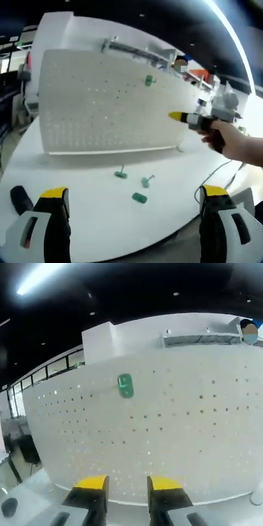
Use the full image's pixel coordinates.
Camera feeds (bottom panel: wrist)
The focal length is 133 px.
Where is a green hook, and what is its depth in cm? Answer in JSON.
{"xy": [125, 385], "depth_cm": 23.3}
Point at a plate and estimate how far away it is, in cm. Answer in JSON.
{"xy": [199, 429], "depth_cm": 21.3}
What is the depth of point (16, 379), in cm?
433.4
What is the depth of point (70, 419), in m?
0.29
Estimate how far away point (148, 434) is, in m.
0.24
